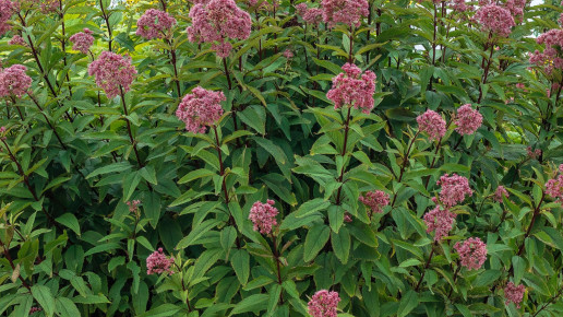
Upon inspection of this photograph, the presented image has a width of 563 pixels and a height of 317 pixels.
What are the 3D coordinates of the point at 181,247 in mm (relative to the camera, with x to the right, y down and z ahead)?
(-405, 360, 3187)

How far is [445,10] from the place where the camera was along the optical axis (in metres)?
4.18

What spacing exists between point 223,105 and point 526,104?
171cm

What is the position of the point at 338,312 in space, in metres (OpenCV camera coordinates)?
(0.21, 0.57, 2.96)

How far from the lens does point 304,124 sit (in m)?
3.63

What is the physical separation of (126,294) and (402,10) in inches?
75.2

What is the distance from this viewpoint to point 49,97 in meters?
3.65

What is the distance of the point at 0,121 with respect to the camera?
3.60 m

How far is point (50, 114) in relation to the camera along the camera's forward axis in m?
3.59

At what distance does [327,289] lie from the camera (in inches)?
124

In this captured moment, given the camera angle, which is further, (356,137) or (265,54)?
(265,54)

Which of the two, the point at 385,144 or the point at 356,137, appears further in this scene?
the point at 385,144

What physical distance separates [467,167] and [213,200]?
3.83 feet

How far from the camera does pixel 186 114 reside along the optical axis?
2868 mm

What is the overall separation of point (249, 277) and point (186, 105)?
817mm

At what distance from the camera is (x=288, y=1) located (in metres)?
4.26

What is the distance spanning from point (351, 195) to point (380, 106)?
96 cm

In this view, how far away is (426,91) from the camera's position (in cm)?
382

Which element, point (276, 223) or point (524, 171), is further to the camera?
point (524, 171)

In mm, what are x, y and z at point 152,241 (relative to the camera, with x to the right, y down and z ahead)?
(-605, 385, 3672)

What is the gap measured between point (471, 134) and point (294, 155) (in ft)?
2.67
